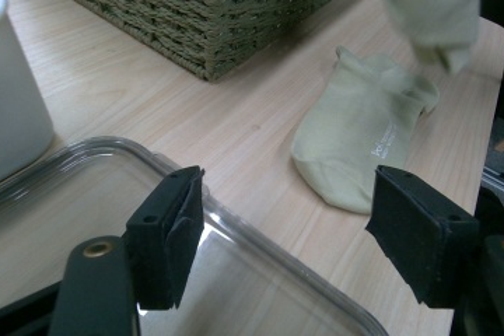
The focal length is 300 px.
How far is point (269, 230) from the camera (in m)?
0.165
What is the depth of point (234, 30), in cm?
21.5
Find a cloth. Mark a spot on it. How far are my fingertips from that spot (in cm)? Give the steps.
Where the fingertips would meet: at (285, 188), depth ≈ 11.4 cm
Cloth: at (354, 129), depth ≈ 22.6 cm
Ahead = object depth - fingertip depth = 22.6 - 11.4 = 11.2 cm
Right of the fingertips ≈ 6.1 cm
Down from the fingertips ≈ -3.6 cm
Straight-line distance = √(ahead² + right² + down²) = √(11.2² + 6.1² + (-3.6)²) = 13.3 cm
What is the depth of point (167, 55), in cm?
23.1
